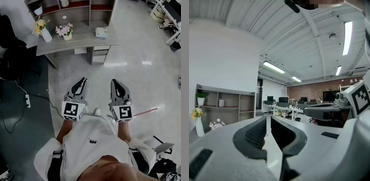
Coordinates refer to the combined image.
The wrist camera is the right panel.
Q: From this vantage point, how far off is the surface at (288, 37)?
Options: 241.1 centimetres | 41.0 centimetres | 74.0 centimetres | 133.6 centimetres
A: 133.6 centimetres
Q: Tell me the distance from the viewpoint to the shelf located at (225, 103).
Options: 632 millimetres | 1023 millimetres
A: 632 millimetres
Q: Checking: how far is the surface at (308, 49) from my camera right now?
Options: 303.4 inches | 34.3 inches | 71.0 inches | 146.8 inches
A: 71.0 inches
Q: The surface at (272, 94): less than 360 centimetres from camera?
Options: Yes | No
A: No
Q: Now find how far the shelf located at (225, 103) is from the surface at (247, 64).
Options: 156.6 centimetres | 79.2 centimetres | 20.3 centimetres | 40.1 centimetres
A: 79.2 centimetres
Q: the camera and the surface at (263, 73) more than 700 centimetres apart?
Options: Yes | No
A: No
